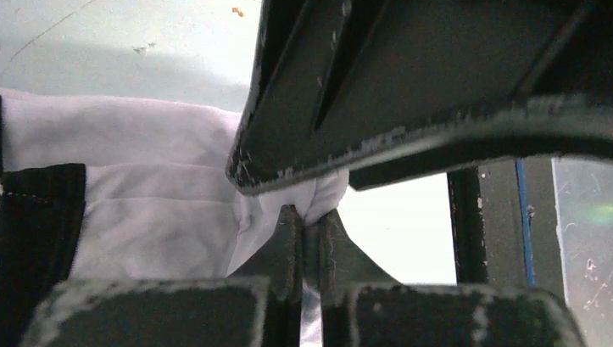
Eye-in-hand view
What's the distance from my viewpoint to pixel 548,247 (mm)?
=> roughly 311 millimetres
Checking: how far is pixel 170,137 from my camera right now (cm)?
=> roughly 14 centimetres
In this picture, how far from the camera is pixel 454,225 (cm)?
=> roughly 25 centimetres
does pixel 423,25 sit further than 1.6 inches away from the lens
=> yes
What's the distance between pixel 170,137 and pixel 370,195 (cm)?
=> roughly 11 centimetres
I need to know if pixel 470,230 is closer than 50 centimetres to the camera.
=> yes
